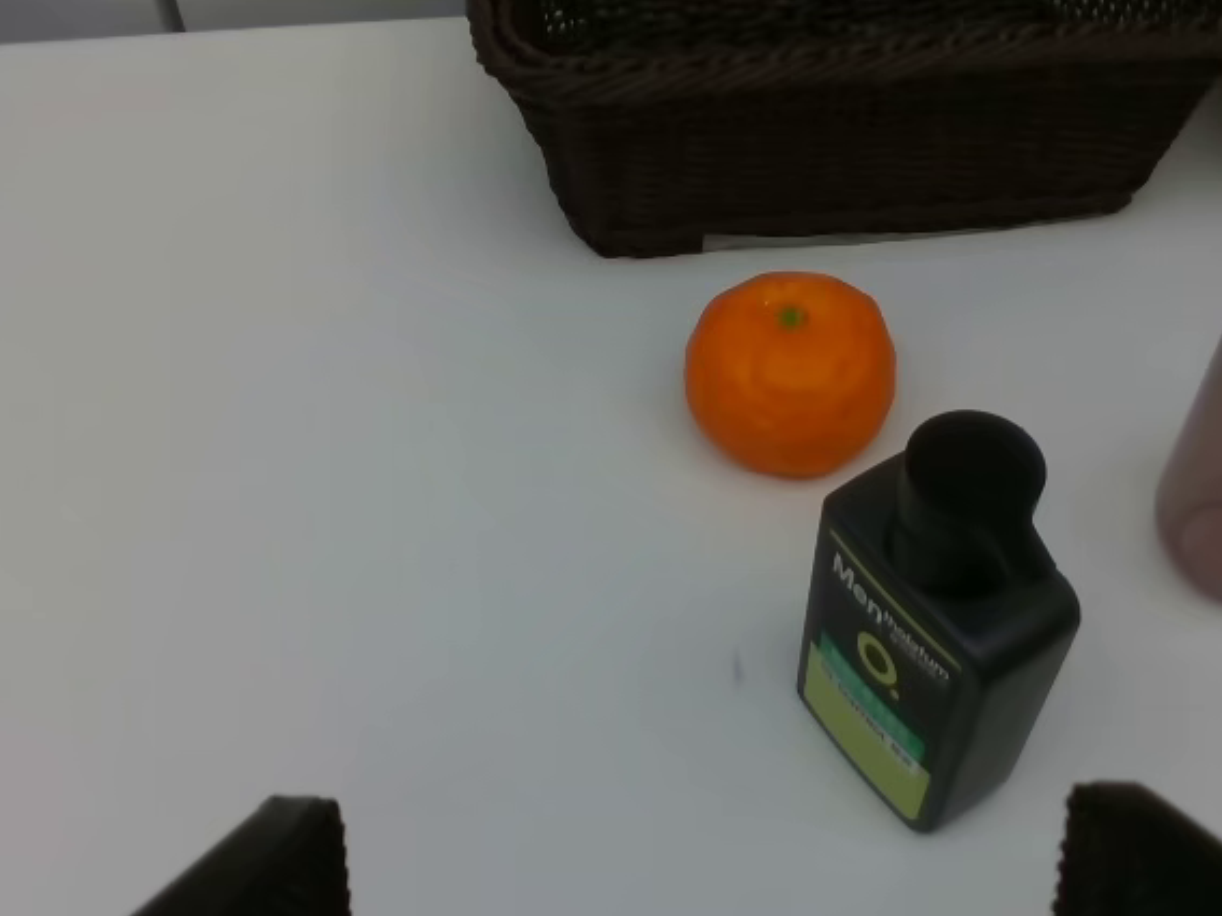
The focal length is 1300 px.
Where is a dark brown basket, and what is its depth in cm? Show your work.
Location: (692, 117)
Edge pixels: (526, 122), (1182, 122)
Apparent size = 1182 - 526 = 656 px
Real size: about 25.0 cm
Distance from the camera = focal length * real size / apparent size = 1300 * 25.0 / 656 = 49.5 cm
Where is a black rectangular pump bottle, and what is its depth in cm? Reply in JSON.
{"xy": [942, 613], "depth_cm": 31.5}
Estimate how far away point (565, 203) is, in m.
0.525
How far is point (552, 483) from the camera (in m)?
0.465
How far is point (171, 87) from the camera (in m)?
0.595
